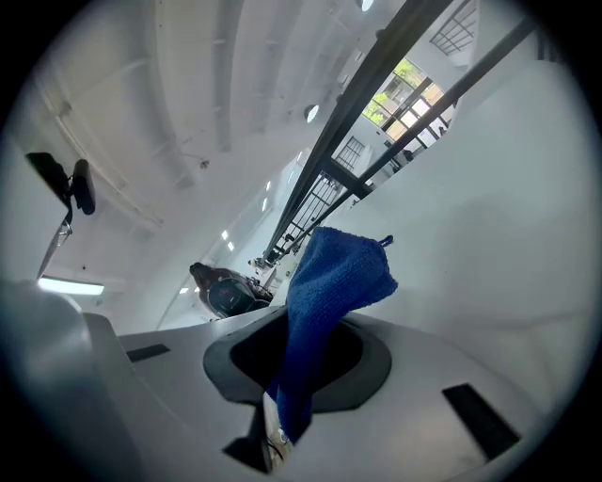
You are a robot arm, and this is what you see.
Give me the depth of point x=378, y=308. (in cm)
Roughly 18.4 cm.
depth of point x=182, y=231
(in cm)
Roughly 281.5 cm.
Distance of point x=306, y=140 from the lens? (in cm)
Roughly 512.5 cm.
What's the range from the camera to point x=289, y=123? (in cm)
Roughly 453.5 cm.
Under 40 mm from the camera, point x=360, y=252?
No.
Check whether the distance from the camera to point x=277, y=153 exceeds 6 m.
No.
